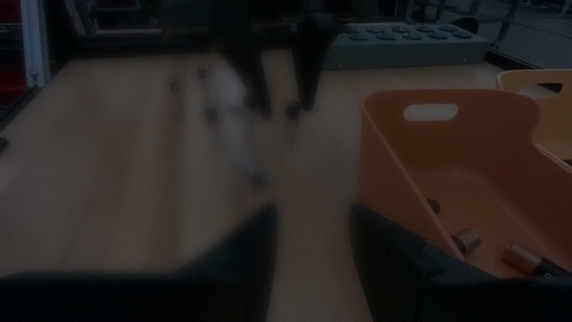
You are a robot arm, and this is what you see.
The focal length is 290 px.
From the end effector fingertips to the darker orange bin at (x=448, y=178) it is 7.8 in.
